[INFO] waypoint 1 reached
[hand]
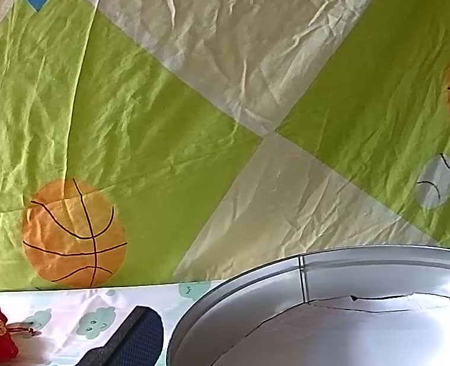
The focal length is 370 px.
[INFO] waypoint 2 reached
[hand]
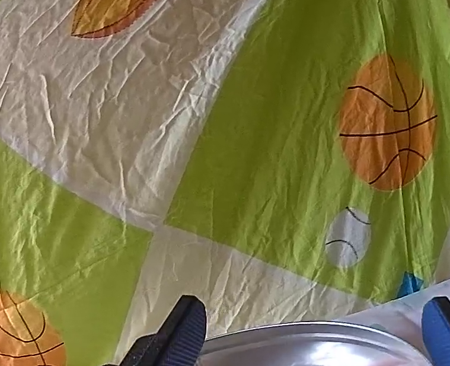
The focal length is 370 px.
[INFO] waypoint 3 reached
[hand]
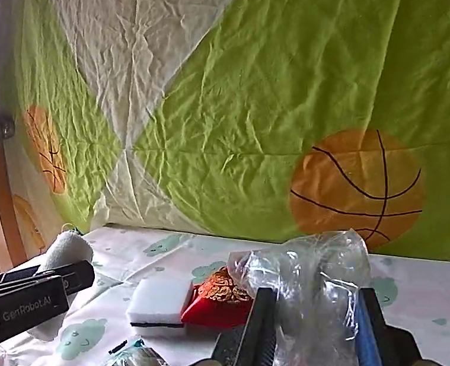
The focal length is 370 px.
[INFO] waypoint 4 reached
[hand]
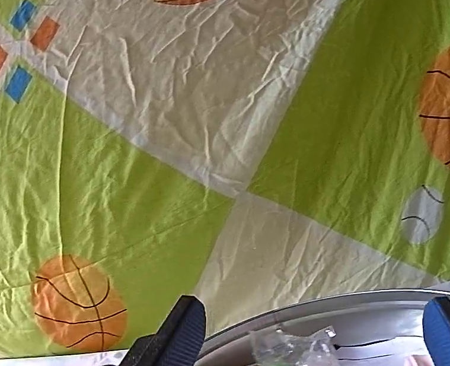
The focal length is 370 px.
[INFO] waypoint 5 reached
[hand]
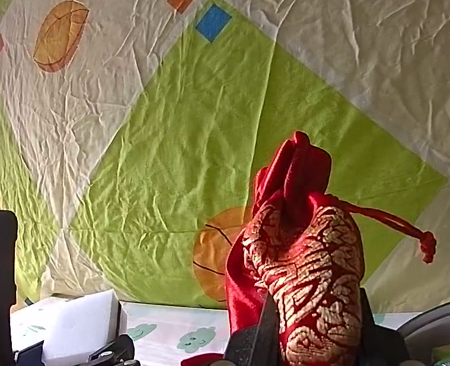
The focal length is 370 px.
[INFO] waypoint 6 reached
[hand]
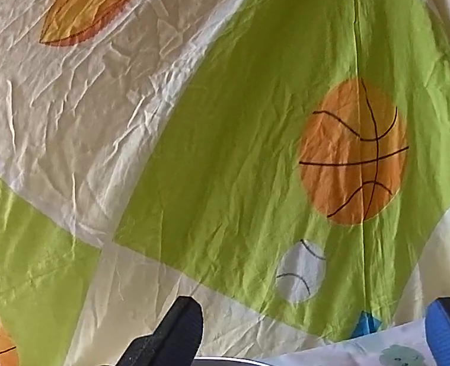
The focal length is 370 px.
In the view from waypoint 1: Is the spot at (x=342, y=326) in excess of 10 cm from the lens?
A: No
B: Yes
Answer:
B
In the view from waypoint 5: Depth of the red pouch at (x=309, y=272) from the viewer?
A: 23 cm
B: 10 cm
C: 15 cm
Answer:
B
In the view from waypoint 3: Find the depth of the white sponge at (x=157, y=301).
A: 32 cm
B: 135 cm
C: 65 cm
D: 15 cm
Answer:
A
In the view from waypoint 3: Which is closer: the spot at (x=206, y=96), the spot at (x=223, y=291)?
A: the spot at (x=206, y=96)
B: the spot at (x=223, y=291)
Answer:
B
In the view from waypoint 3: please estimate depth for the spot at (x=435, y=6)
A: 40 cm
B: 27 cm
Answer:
B
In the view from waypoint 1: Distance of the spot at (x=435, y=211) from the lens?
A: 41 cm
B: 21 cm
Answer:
A
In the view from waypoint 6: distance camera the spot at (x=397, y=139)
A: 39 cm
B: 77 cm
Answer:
A
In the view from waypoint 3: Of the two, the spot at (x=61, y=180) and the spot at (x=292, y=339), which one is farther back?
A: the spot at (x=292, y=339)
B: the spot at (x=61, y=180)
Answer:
B
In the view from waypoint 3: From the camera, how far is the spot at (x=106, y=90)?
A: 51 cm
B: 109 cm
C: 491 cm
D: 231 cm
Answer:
A
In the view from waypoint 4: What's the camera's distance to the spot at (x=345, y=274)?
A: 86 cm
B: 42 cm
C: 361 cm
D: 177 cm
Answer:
B
